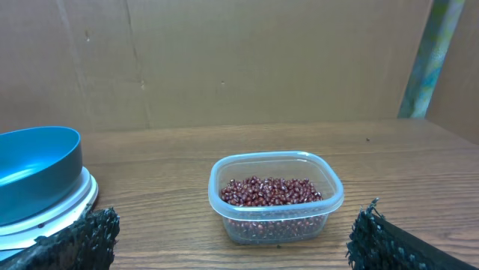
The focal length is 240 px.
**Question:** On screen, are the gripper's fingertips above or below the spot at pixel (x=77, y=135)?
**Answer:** Below

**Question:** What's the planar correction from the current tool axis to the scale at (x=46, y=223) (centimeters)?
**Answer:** Left by 24.4 cm; down by 15.9 cm

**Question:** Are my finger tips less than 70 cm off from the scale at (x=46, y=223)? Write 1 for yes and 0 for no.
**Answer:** 1

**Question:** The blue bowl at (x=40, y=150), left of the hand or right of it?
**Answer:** Left

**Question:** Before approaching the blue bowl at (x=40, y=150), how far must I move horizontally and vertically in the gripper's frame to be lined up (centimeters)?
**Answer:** Left by 31.5 cm; down by 11.2 cm

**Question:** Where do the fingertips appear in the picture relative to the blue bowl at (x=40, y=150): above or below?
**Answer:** Below

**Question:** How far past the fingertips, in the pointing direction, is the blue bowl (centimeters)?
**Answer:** 26.4 cm

